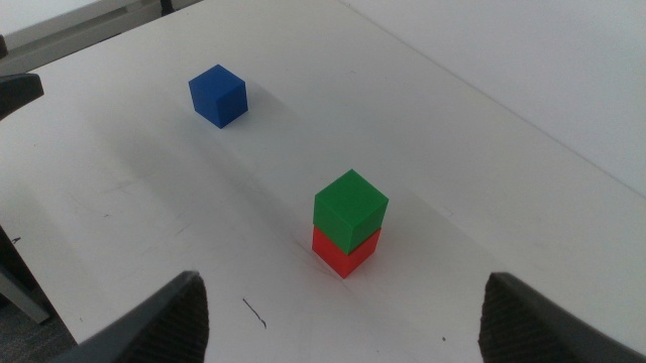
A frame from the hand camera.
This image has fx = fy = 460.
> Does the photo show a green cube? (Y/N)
Y
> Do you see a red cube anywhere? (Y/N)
Y
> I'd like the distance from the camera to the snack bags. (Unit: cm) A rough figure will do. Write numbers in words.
Not in view
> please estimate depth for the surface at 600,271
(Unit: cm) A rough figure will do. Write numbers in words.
Fifty-one centimetres
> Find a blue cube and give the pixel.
218,95
